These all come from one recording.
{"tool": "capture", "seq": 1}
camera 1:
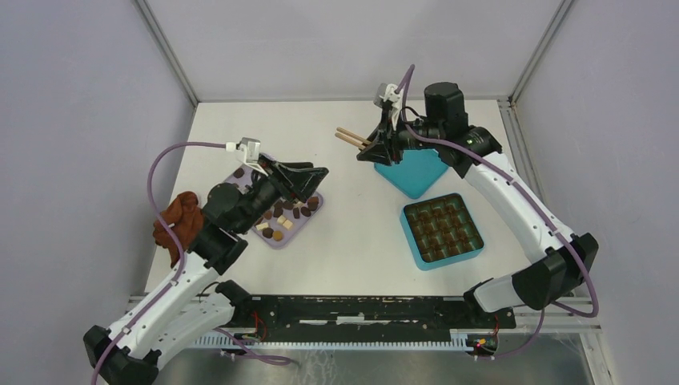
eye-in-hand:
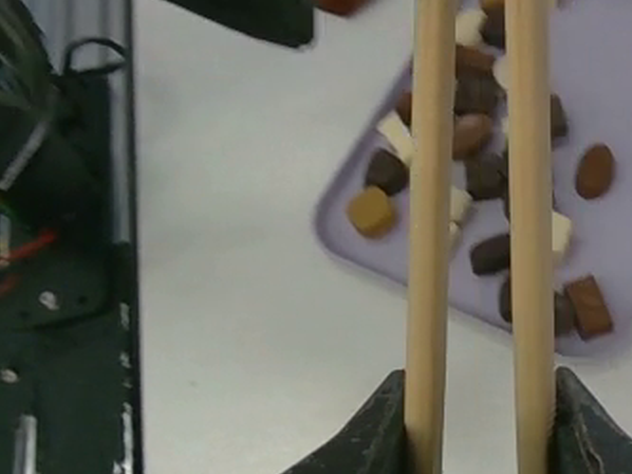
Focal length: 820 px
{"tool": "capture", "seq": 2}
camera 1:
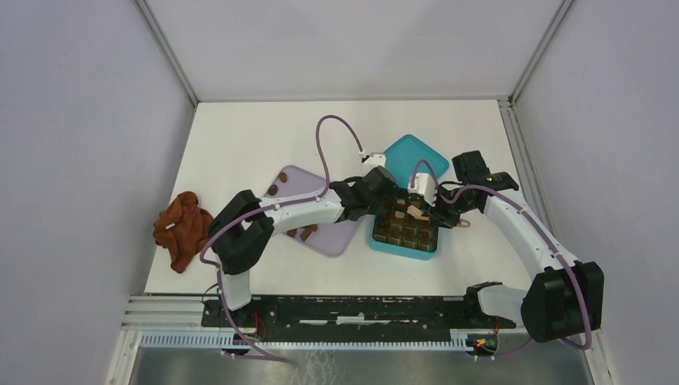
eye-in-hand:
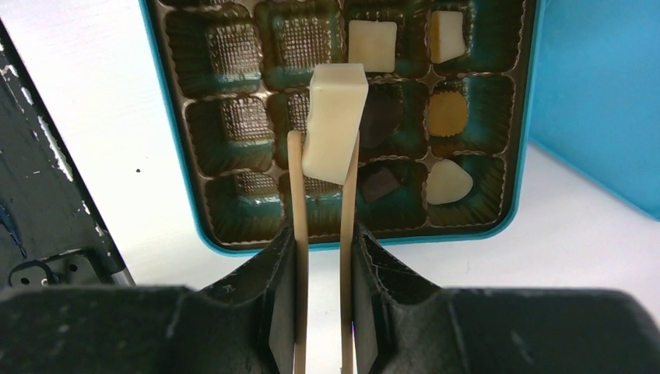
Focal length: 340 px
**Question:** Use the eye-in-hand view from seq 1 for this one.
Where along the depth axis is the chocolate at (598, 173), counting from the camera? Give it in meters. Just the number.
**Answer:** 0.493

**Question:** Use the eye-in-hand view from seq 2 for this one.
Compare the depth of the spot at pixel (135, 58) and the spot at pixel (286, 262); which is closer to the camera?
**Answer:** spot at pixel (286, 262)

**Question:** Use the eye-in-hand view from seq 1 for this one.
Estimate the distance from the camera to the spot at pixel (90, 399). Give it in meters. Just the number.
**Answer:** 0.544

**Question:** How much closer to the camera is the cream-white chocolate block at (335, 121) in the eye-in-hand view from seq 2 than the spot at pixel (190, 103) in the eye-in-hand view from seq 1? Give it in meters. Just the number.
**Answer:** 0.533

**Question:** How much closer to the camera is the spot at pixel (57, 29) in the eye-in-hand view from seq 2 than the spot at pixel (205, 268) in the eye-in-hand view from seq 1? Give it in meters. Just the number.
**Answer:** 0.351

